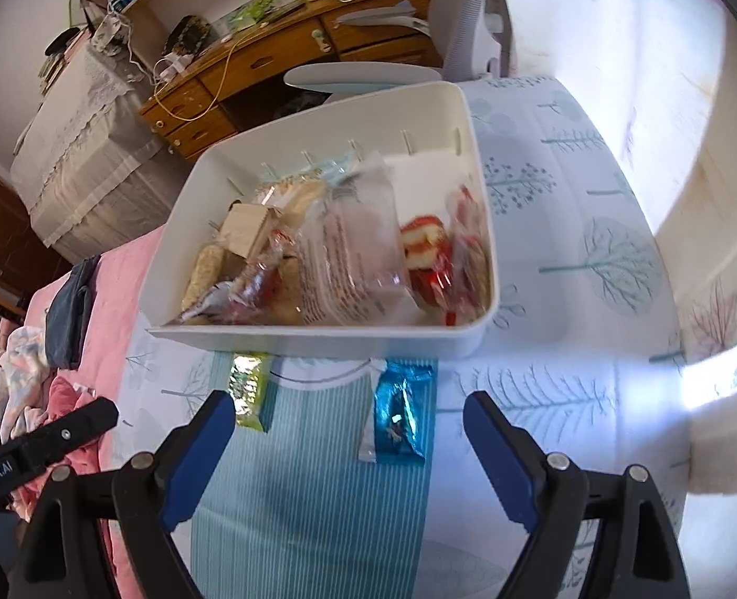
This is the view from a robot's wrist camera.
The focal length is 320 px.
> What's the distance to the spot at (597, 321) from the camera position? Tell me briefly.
Depth: 8.3 inches.
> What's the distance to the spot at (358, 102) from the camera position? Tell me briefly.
Depth: 11.1 inches.
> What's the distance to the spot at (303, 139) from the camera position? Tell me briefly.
Depth: 13.0 inches.
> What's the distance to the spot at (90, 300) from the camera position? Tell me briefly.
Depth: 28.8 inches.
